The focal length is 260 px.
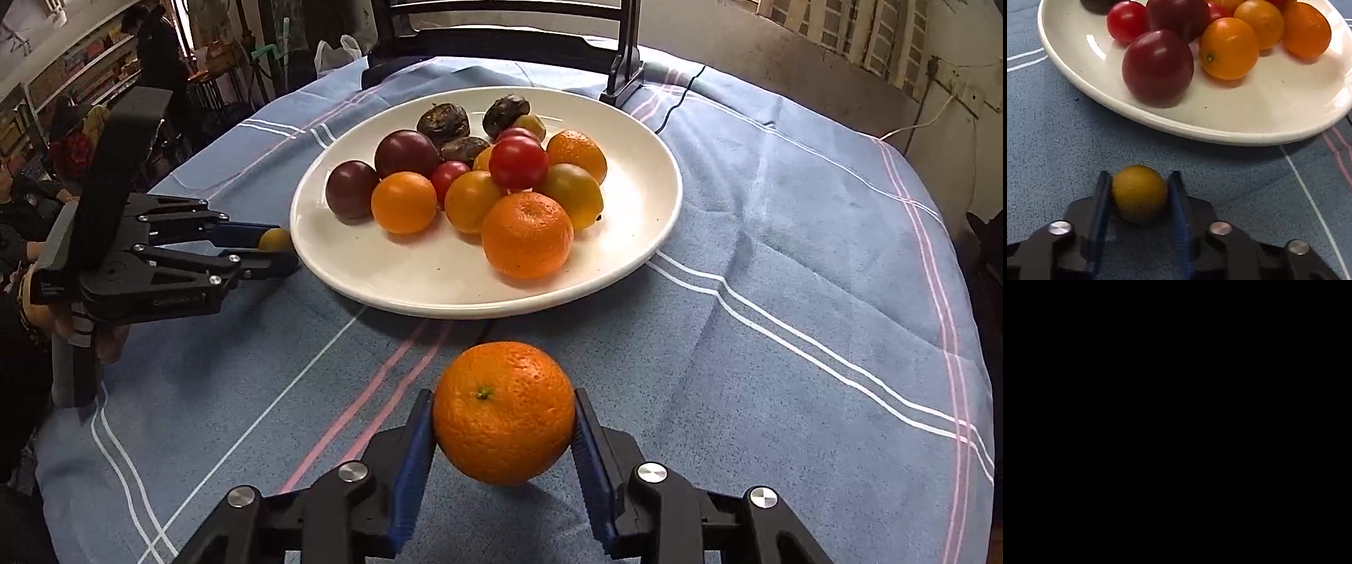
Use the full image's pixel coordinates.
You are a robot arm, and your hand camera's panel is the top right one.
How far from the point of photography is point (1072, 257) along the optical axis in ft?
0.225

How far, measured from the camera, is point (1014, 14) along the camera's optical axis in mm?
193

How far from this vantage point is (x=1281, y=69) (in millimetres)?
175

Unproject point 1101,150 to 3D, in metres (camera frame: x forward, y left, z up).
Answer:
(0.134, 0.041, -0.006)

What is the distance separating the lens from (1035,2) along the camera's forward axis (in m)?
0.206

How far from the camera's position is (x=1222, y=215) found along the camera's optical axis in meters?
0.126

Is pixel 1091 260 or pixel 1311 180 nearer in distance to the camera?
pixel 1091 260

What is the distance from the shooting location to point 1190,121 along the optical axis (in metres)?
0.140

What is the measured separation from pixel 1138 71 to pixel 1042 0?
4.03 inches

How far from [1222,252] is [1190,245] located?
0.010m

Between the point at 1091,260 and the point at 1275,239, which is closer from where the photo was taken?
the point at 1091,260

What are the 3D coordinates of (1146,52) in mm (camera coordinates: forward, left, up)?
(120, 15, 42)

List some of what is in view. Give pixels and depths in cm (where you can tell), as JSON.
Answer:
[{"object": "small yellow fruit", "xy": [1138, 193], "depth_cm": 10.6}, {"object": "white plate", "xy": [1228, 129]}]

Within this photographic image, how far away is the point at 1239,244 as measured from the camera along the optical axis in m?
0.076

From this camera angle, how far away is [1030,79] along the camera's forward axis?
15.4 cm

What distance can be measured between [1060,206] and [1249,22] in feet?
0.524

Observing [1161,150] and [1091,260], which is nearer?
[1091,260]

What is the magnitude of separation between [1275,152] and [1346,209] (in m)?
0.061
